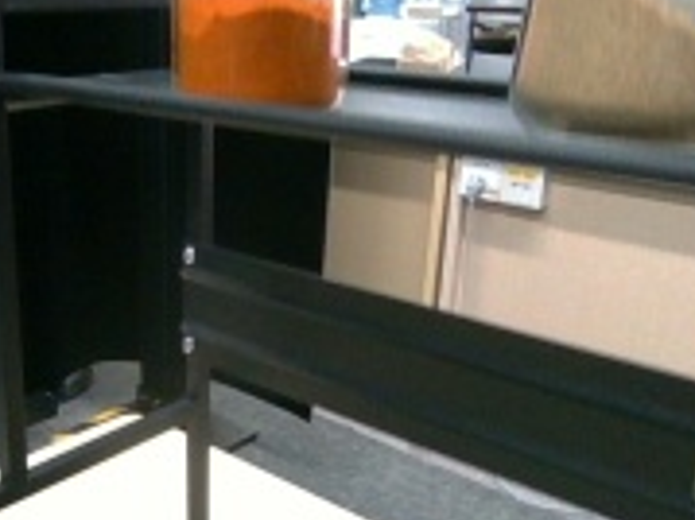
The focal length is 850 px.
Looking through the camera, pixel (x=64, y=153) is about 1.50 metres away.
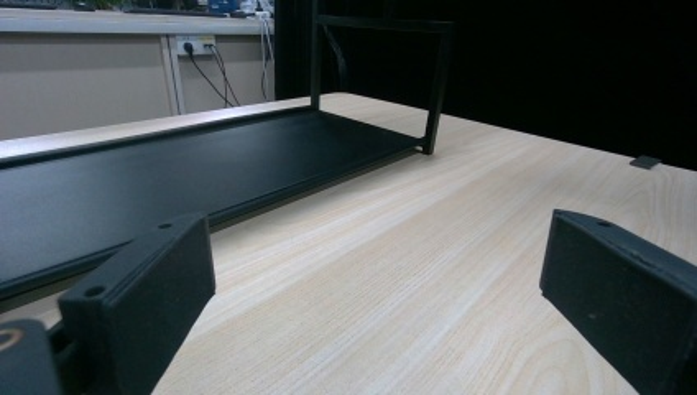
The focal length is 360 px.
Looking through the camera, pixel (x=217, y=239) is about 0.24 metres away.
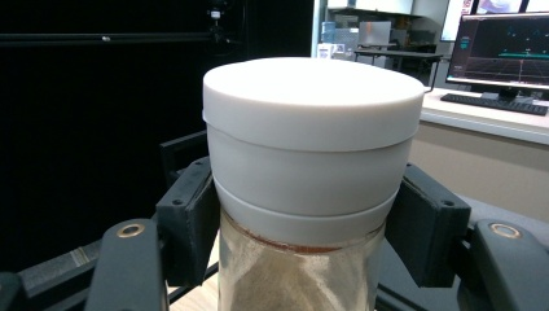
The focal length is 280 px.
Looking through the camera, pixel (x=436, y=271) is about 0.07 metres away.
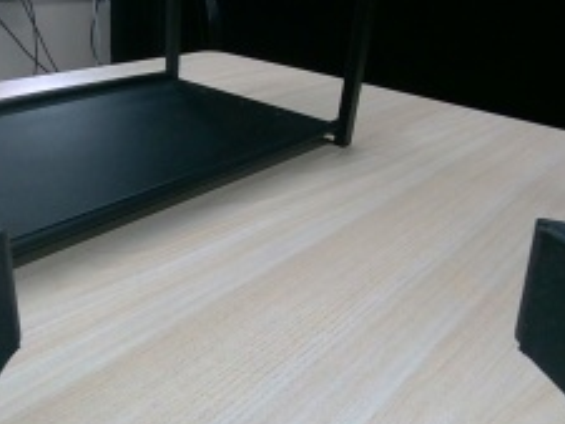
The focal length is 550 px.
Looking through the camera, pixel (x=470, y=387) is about 0.21 metres away.
